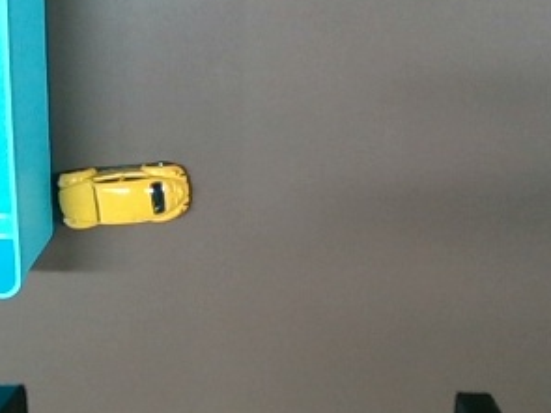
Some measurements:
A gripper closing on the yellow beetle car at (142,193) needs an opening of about 0.045 m.
